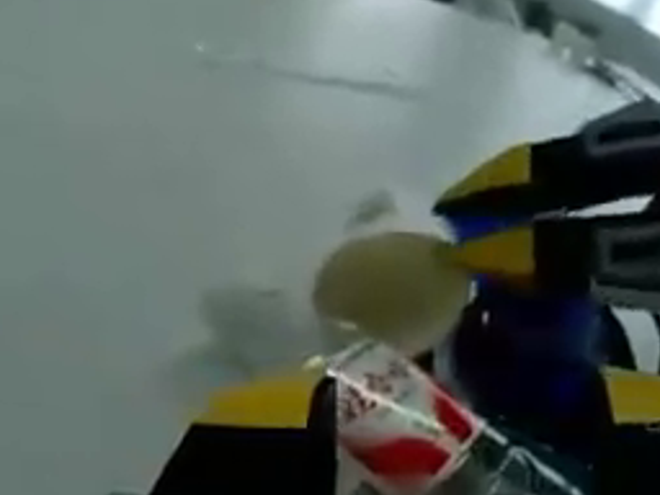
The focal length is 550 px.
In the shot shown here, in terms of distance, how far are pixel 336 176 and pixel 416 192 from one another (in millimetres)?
67

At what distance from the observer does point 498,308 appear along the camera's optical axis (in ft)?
0.89

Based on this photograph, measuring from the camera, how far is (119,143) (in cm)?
32.5

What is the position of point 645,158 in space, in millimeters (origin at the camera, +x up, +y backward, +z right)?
(30, -174, 115)

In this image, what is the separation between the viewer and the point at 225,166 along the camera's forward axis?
352 millimetres

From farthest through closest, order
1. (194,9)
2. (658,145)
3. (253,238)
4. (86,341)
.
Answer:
(194,9), (253,238), (86,341), (658,145)

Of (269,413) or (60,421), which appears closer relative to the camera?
(269,413)

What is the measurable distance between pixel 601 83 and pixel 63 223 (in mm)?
1310

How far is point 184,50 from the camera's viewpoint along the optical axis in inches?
18.45

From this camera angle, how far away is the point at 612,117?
18.8 cm

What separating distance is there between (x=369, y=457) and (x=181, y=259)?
14.9 cm

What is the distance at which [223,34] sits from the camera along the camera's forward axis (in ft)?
1.75

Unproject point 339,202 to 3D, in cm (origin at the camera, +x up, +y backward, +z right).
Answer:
(3.0, -36.4, 0.6)

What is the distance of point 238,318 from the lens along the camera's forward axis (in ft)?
0.69

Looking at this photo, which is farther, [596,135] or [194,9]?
[194,9]

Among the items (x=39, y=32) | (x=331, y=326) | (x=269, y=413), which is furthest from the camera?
(x=39, y=32)

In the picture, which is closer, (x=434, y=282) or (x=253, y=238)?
(x=434, y=282)

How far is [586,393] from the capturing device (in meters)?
0.24

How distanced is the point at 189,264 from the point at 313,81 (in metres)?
0.30

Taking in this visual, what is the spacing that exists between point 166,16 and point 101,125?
24.5cm

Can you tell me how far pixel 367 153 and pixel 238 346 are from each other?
0.847ft

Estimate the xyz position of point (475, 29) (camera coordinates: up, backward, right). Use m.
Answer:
(0.480, -1.110, 0.316)

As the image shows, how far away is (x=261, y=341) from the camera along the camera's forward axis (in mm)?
216
